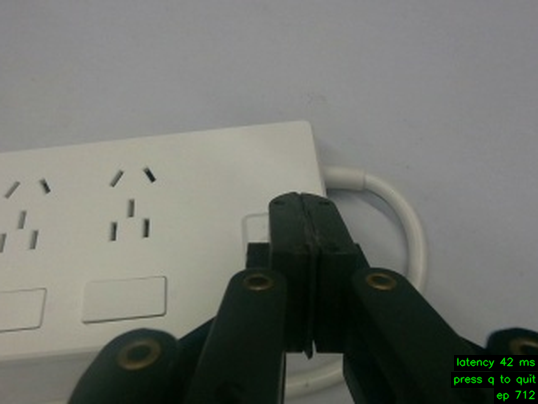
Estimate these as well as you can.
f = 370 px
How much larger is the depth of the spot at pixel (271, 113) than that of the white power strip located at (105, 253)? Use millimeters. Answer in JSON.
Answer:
{"estimate_mm": 57}
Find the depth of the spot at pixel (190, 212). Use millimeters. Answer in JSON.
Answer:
{"estimate_mm": 141}
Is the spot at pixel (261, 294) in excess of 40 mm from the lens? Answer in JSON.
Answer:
{"estimate": true}
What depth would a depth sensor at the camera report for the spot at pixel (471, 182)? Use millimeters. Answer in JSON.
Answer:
{"estimate_mm": 170}
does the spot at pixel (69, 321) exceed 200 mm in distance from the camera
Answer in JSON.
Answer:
{"estimate": false}
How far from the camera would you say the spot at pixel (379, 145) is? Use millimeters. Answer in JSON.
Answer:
{"estimate_mm": 181}
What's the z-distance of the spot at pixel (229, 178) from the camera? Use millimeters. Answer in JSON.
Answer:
{"estimate_mm": 147}
